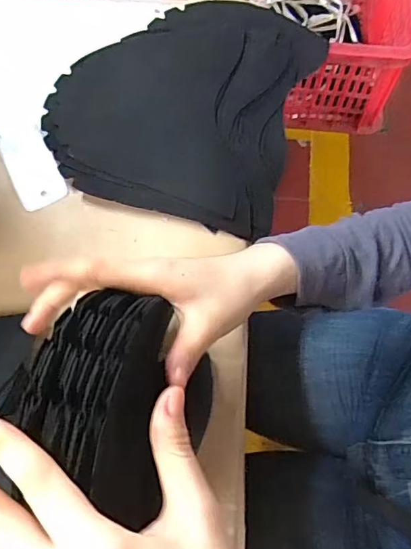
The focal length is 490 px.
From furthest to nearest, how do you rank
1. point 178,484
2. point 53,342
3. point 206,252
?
point 206,252
point 53,342
point 178,484

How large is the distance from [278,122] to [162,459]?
42.5 cm

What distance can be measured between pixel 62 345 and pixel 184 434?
75 millimetres

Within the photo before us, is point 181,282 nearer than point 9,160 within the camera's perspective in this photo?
Yes

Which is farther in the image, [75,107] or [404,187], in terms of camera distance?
[404,187]

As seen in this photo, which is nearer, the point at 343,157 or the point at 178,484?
the point at 178,484

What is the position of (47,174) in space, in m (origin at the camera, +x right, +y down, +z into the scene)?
(-0.171, -0.108, 0.523)

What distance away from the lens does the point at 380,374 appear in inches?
21.68

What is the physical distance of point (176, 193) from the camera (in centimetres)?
50.6

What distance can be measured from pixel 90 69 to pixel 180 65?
101 millimetres

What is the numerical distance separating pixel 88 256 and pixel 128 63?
22.3 centimetres

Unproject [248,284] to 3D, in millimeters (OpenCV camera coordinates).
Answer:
(29, 7, 333)

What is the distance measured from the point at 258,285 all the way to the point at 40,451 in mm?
178

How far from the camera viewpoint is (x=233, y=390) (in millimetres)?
459

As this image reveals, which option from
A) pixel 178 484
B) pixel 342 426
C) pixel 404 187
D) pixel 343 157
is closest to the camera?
pixel 178 484

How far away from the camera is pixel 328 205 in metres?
1.354

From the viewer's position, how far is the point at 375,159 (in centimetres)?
153.7

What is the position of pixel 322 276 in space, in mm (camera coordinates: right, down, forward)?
(87, 1, 368)

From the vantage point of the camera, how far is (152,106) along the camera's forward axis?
0.532 meters

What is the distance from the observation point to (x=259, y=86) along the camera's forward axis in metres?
0.552

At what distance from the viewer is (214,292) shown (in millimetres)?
317

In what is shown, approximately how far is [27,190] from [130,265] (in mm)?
277

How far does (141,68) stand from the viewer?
0.540 m
